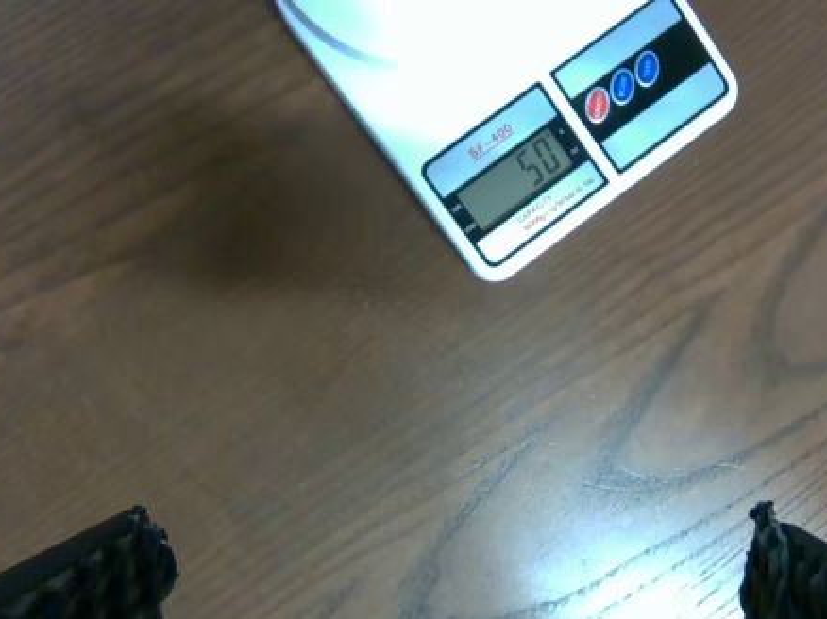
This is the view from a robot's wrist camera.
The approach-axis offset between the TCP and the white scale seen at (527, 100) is 0.220 m.
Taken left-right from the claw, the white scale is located 0.029 m right.
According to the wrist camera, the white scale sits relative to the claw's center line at 0.048 m up.
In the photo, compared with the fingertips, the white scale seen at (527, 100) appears higher.
